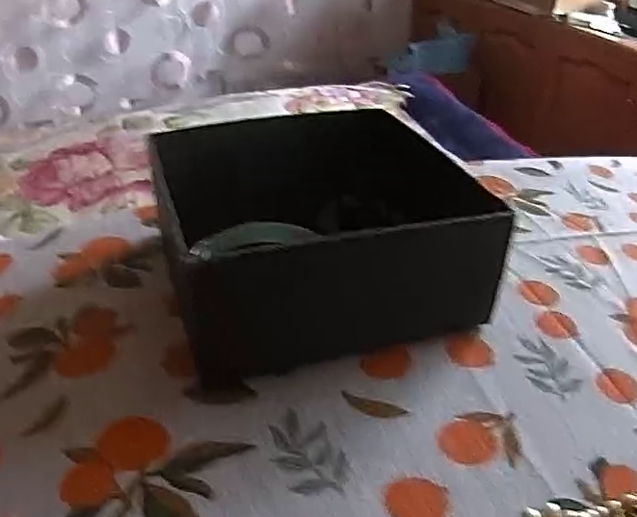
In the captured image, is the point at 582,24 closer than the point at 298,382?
No

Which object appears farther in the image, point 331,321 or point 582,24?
point 582,24

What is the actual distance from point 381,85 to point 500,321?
1.37m

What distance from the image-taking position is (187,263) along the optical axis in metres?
0.19

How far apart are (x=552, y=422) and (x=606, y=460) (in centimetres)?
2.6

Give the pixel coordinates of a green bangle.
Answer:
(251, 238)

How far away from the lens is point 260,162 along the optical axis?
1.010 feet

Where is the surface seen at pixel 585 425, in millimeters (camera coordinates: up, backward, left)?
(-61, -205, -103)

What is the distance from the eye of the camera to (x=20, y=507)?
0.550 ft

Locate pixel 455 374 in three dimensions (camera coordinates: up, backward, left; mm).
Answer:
(-45, -227, -54)

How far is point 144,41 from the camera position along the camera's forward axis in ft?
6.33

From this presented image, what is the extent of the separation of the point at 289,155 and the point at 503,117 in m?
1.77

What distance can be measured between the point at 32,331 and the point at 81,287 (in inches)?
1.42

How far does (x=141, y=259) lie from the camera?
0.29 meters

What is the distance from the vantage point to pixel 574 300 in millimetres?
275

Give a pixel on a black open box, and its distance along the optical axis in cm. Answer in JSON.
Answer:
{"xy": [328, 243], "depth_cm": 19.9}

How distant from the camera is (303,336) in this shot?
0.22 metres

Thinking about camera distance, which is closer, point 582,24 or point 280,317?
point 280,317

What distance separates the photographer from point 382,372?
8.96 inches
